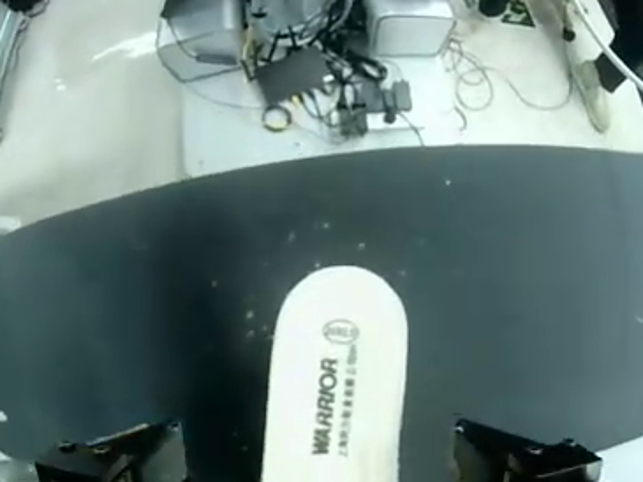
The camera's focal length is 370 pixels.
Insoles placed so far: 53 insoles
Query: Is the spot at (127,14) more remote from the camera than the spot at (192,71)? True or false?
Result: true
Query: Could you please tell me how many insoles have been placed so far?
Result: 53 insoles
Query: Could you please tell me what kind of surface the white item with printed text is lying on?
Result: A dark, smooth surface
Query: distance from camera to the insole near (332,430), in cm? Roughly is fine.
Result: 17 centimeters
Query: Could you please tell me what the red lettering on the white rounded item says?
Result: The lettering is dark, not red; it says WARRIOR
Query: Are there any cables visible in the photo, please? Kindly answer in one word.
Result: Yes
